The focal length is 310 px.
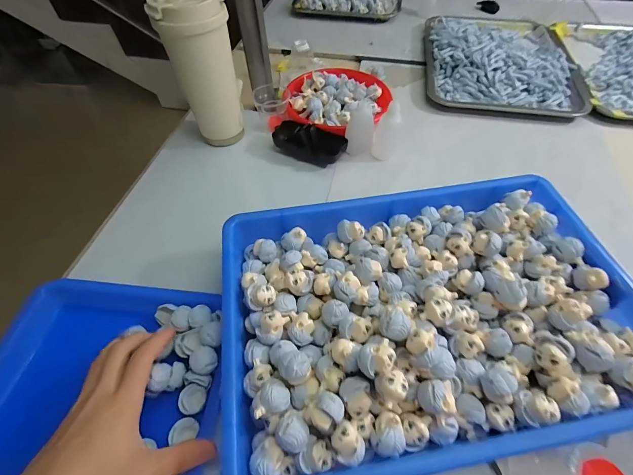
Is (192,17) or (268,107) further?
(268,107)

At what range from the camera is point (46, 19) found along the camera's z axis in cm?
159.2

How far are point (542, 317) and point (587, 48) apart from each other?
68.6 centimetres

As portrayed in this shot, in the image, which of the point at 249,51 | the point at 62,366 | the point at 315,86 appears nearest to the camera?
the point at 62,366

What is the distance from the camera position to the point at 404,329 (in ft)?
0.79

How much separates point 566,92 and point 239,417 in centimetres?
69.4

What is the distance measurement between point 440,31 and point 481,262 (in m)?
0.57

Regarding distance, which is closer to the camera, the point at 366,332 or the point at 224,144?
the point at 366,332

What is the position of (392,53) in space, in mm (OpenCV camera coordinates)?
(163, -394, 669)

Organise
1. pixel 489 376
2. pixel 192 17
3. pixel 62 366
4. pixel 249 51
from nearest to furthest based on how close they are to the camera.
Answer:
pixel 489 376
pixel 62 366
pixel 192 17
pixel 249 51

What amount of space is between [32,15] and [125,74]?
44.3cm

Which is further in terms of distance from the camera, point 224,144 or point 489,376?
point 224,144

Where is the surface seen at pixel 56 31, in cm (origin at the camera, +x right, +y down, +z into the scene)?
(-136.8, -108.7, 164.6)

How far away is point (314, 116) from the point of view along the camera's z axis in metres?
0.50

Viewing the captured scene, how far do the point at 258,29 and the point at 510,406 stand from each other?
1.749 ft

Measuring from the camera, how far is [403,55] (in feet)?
2.16

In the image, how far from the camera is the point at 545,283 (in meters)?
0.29

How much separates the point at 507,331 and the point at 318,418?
0.18 meters

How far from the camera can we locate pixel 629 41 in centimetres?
61.6

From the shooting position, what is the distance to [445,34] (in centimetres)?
62.6

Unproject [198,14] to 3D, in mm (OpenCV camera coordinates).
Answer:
(-136, -256, 360)

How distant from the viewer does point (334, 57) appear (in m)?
0.66

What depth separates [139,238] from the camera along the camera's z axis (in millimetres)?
406
